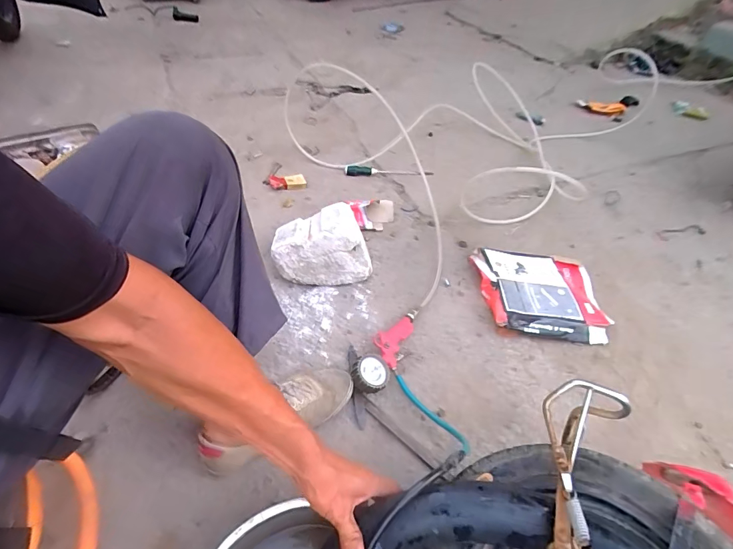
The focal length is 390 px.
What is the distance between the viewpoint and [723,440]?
0.74 metres

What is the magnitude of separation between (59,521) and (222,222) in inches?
20.49

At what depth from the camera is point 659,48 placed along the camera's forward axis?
6.477ft

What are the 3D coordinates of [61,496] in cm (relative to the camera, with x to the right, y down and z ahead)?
(-45.5, 33.2, 58.1)

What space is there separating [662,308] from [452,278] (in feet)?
1.68

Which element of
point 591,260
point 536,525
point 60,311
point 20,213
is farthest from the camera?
point 591,260

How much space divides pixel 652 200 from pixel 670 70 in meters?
1.25

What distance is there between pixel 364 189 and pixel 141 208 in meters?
0.93

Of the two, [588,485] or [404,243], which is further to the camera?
[404,243]

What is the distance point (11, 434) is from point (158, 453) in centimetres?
36.6

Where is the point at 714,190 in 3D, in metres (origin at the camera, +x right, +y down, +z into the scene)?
(1.119, -0.271, 1.252)

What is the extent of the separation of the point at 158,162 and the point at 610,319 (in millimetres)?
944

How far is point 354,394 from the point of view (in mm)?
732

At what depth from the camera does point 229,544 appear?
486mm

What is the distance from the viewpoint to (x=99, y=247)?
0.948 feet

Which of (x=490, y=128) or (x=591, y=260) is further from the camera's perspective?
(x=490, y=128)

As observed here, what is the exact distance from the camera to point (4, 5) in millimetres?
1646

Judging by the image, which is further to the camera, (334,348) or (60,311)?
(334,348)

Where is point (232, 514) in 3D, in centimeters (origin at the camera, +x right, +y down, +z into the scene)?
(-20.4, 36.4, 59.2)

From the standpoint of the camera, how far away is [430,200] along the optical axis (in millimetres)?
1227

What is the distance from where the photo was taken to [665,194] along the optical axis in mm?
1221

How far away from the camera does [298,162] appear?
1.28 meters

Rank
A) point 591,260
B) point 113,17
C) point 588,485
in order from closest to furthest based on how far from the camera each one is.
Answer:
point 588,485
point 591,260
point 113,17
